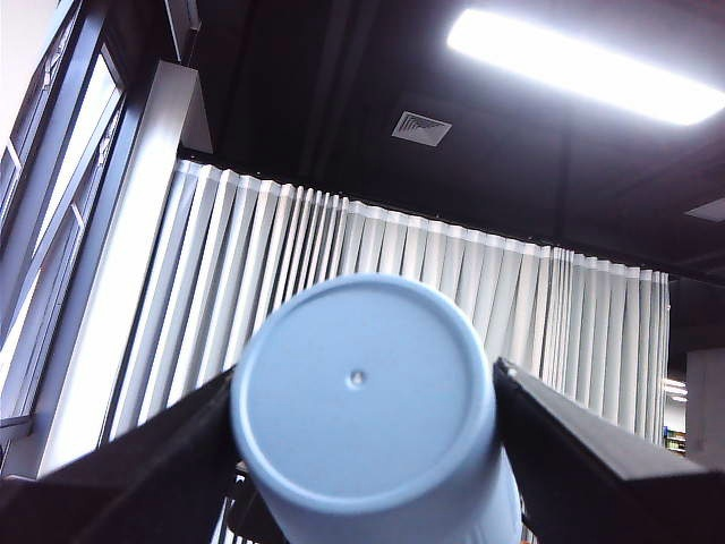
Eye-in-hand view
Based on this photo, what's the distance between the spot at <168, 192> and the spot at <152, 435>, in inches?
I'd say 128.9 in.
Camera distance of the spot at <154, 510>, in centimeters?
Maybe 8.5 cm.
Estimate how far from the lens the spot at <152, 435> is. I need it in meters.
Roughly 0.092 m.
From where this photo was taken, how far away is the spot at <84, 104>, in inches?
I'd estimate 98.4 in.
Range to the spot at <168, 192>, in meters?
The depth is 3.102 m.
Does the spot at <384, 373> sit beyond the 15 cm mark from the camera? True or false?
False.
